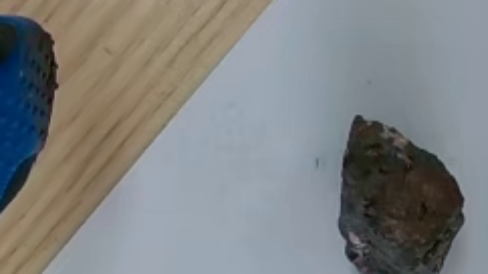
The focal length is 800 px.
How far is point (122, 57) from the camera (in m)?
0.141
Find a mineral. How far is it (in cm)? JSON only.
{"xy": [400, 206], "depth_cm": 11.7}
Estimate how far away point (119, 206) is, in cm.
13.6
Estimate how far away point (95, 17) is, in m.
0.142
